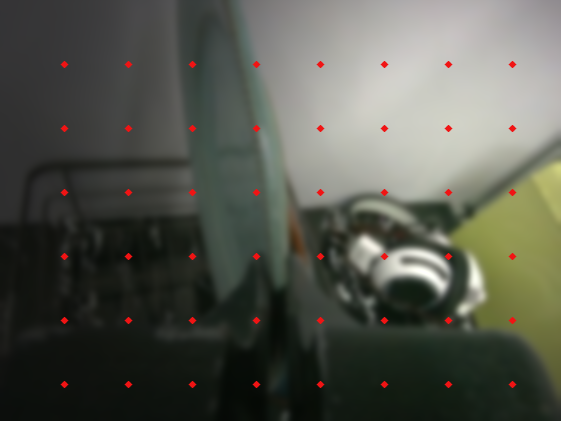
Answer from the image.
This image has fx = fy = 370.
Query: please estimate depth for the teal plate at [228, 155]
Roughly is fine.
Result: 194 millimetres.
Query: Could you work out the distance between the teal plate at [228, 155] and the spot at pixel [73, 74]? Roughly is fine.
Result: 168 millimetres.
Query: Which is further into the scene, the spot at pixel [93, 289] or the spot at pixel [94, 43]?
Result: The spot at pixel [93, 289].
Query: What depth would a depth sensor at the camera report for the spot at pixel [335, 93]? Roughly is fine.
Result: 360 millimetres.
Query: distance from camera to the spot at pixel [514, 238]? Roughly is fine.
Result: 482 millimetres.
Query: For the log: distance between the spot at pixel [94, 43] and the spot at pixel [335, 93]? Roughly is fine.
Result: 212 millimetres.
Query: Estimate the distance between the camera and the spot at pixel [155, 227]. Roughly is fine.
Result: 450 millimetres.
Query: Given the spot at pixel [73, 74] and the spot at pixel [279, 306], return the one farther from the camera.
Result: The spot at pixel [73, 74].
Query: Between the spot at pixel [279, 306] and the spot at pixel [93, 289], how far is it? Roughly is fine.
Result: 346 millimetres.
